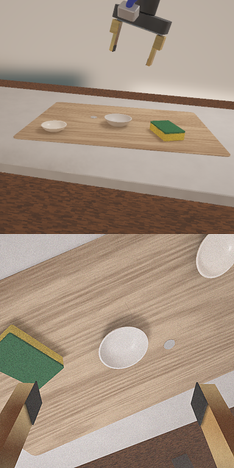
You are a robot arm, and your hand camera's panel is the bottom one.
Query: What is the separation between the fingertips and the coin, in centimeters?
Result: 35.0 cm away.
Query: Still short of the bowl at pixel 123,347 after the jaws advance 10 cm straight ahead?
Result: yes
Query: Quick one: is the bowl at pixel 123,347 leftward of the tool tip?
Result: no
